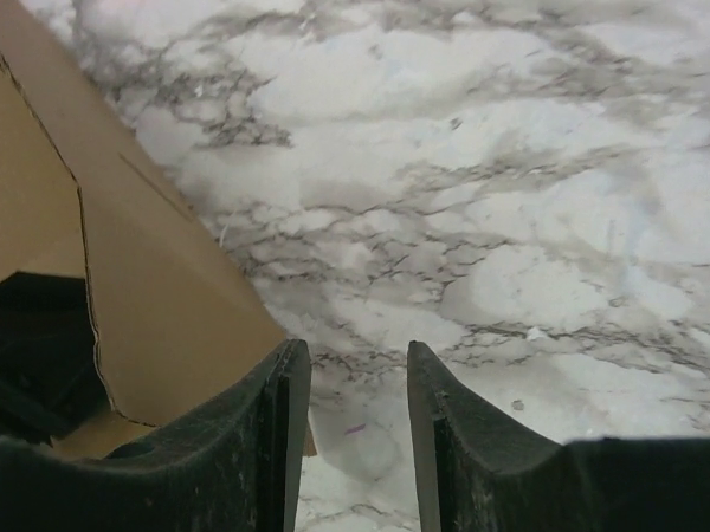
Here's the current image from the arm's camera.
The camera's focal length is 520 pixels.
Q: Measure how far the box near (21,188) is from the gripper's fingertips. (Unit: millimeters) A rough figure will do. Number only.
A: 117
